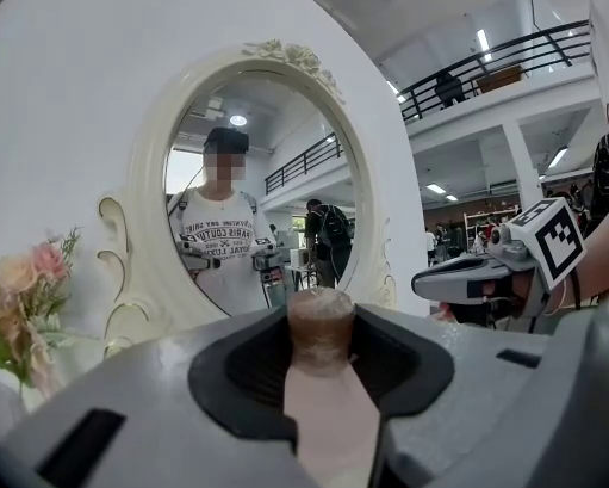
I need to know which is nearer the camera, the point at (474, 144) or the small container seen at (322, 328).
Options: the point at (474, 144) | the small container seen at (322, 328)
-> the small container seen at (322, 328)
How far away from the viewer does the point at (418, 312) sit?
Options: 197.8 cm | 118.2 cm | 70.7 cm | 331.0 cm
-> 70.7 cm
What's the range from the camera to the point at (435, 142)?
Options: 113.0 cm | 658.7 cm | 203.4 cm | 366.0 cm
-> 203.4 cm
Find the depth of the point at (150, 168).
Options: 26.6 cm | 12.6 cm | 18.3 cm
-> 18.3 cm
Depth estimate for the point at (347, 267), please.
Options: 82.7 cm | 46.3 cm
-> 46.3 cm
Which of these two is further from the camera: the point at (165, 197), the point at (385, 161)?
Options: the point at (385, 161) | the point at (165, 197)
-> the point at (385, 161)
